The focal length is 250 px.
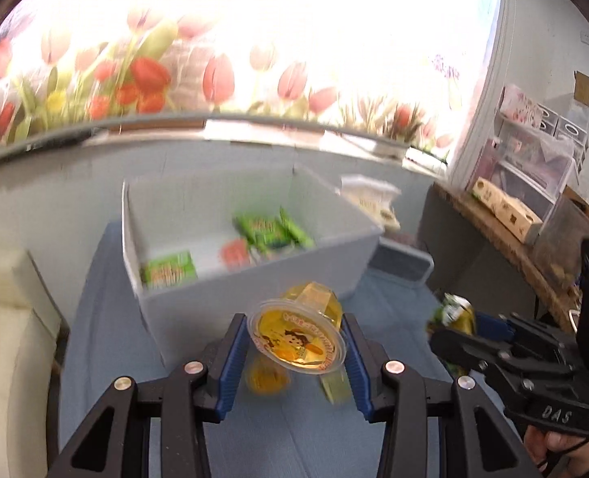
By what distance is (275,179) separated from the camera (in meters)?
0.420

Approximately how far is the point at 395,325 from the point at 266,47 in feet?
1.737

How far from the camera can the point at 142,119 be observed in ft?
1.167

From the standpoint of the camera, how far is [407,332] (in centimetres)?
32.6

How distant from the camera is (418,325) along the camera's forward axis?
1.121 feet

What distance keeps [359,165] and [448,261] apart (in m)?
0.787

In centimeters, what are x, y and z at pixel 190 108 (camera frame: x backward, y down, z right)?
(-39.2, -24.6, -19.2)

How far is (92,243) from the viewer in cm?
47.9

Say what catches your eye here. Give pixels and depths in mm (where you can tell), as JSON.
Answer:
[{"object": "cream cushioned seat", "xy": [7, 338]}, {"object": "wooden side shelf", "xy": [513, 255]}, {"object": "table", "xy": [108, 282], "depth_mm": 275}]

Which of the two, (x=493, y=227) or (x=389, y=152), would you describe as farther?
(x=389, y=152)

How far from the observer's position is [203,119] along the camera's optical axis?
0.413 metres

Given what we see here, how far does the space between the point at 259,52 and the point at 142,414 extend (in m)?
0.514

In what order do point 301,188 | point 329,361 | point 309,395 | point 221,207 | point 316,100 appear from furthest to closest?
point 316,100, point 301,188, point 221,207, point 309,395, point 329,361

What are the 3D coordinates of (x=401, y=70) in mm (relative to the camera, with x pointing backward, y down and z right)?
(-474, -425, 262)

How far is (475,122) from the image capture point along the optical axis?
0.593 meters

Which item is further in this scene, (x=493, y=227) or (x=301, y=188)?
(x=493, y=227)

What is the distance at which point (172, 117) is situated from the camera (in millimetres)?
380

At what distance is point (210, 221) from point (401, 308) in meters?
0.341
